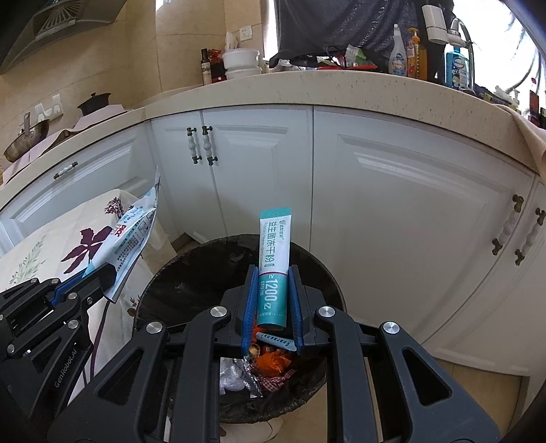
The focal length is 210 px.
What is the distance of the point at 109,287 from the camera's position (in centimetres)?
11.6

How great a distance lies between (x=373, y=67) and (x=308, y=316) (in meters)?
0.601

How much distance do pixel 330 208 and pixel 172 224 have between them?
87.7 cm

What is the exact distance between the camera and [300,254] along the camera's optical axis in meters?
0.302

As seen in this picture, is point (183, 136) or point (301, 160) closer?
point (301, 160)

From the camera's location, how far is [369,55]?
1.865ft

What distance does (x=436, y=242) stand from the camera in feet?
1.000

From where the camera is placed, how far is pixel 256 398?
8.99 inches

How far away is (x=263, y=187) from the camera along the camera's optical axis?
0.522m

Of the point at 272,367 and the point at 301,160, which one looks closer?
the point at 272,367

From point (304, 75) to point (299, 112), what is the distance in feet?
0.263

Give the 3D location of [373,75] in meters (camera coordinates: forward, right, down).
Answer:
(0.219, 0.139, -0.202)

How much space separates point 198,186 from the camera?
71.7 cm

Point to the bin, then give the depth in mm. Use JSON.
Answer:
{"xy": [273, 361], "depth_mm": 262}

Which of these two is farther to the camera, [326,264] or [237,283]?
[326,264]

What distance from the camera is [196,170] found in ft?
2.199

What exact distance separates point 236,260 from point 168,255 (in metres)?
0.342

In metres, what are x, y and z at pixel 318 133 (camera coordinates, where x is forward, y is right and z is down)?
(0.356, 0.083, -0.158)
